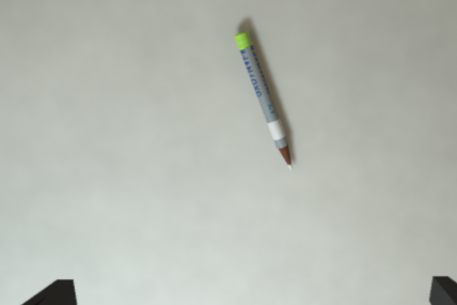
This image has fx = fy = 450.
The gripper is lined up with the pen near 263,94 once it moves 0.005 metres to the right and 0.022 metres up.
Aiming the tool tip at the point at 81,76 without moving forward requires 0.130 metres to the left and 0.035 metres up.
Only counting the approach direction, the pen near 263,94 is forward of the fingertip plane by 0.218 metres.
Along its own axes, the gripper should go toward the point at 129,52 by 0.092 metres to the left and 0.051 metres up.
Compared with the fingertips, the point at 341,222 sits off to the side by 0.070 metres to the right.
